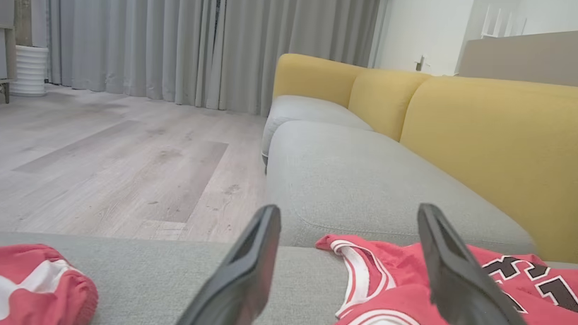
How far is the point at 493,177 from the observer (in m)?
0.89

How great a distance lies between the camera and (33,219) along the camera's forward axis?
44.93 inches

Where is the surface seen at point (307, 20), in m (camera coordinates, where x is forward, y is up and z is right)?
(3.498, 1.388, 0.186)

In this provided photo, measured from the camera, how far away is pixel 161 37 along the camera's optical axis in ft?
11.46

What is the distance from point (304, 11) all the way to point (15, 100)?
2427mm

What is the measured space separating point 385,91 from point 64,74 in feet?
9.98

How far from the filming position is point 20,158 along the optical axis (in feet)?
5.29

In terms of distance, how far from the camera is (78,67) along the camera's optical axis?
3500mm

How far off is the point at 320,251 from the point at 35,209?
113.4cm

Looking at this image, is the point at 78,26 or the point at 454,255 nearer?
the point at 454,255

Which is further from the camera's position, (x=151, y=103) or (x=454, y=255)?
(x=151, y=103)

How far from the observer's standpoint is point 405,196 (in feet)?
2.33

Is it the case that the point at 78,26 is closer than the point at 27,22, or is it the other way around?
the point at 27,22

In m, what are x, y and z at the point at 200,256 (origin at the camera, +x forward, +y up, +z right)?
(0.392, -0.103, -0.096)

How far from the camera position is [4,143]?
1.77 metres

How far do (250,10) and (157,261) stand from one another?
3459 mm

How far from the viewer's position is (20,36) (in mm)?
2810

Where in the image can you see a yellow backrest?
[566,152]
